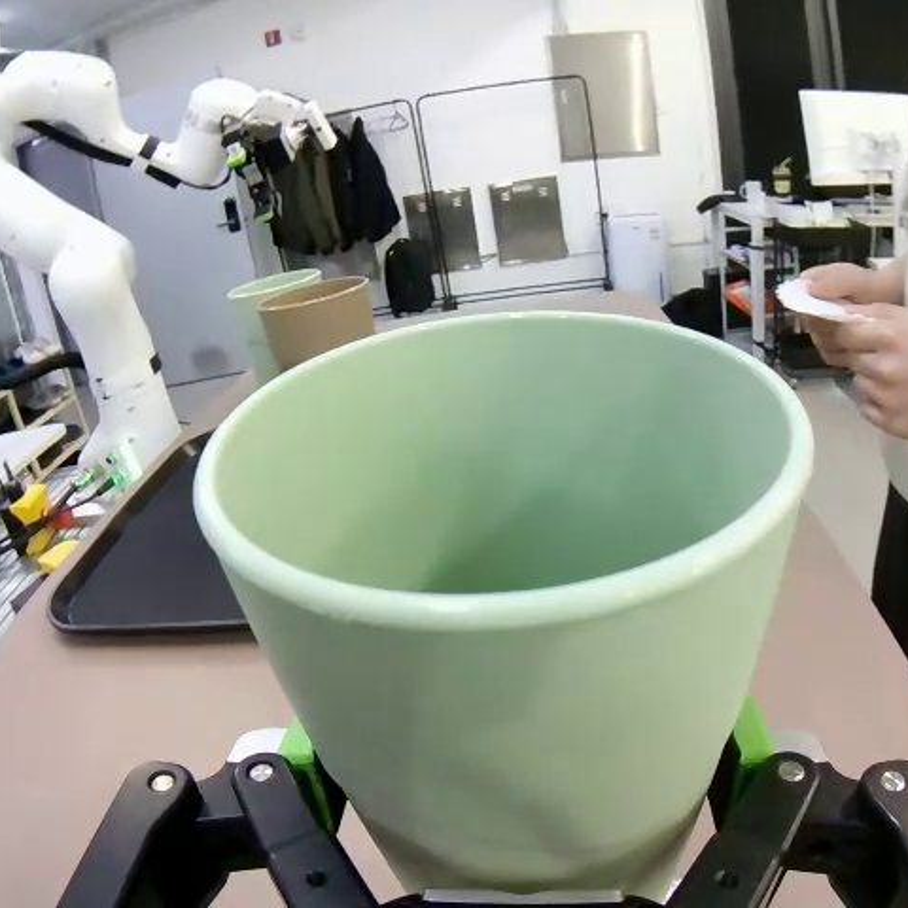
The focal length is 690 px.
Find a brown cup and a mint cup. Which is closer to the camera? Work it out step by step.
Brown cup: at (309, 320), depth ≈ 45.3 cm
Mint cup: at (498, 534), depth ≈ 13.6 cm
Depths: 13.6 < 45.3
Answer: mint cup
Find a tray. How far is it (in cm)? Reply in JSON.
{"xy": [150, 577], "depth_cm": 45.6}
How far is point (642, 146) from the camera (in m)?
3.811
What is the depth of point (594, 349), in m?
0.116
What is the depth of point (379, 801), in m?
0.085
